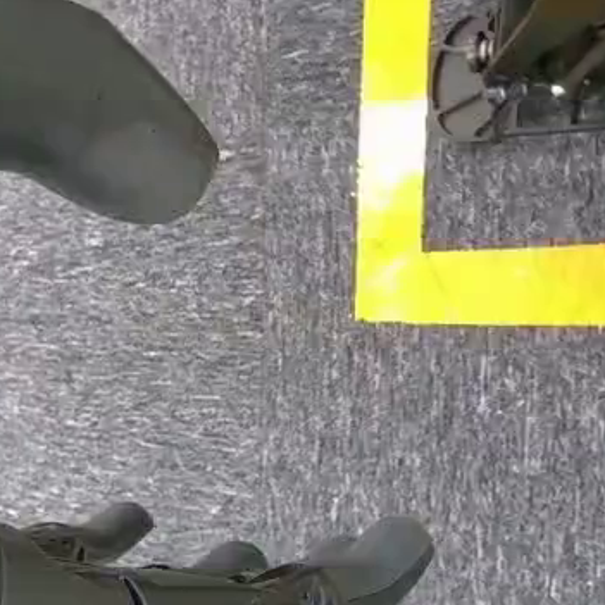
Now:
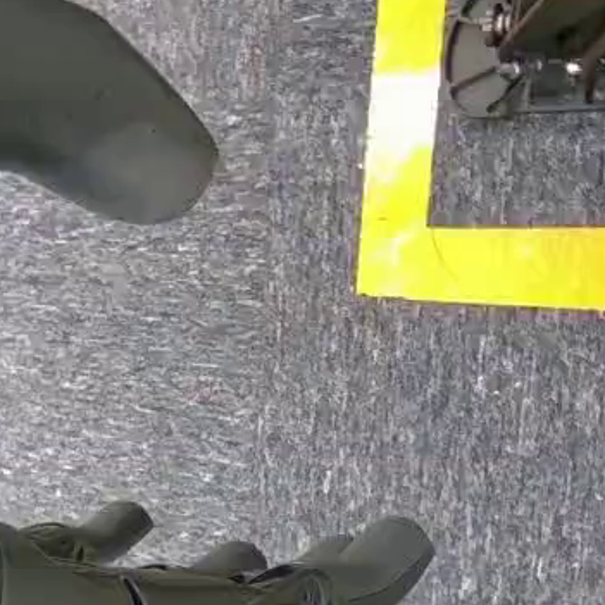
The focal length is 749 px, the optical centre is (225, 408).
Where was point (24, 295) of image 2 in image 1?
[26, 335]
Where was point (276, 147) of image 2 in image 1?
[269, 179]
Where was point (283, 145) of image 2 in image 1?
[276, 177]
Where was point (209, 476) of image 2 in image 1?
[216, 508]
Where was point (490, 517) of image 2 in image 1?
[500, 538]
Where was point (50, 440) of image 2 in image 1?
[55, 478]
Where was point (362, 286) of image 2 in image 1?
[361, 313]
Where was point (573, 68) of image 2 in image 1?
[557, 89]
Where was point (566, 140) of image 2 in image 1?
[554, 160]
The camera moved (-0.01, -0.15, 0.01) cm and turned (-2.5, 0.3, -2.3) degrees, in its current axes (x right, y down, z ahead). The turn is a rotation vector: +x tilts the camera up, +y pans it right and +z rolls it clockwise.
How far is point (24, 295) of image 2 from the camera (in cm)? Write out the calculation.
Match in image 1: (26, 335)
Lens distortion: small
Corrected for the turn = (26, 335) rotated by (2.5, -0.3, 2.3) degrees = (24, 294)
Shift in y = 294 - 295 = -1 px, too small to triangulate
Depth by eye ~ 91.2 cm
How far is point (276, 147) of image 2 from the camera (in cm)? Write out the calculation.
Match in image 1: (269, 179)
Lens distortion: small
Corrected for the turn = (269, 179) rotated by (2.5, -0.3, 2.3) degrees = (276, 145)
Shift in y = 145 - 147 = -2 px, too small to triangulate
Depth by eye ~ 69.1 cm
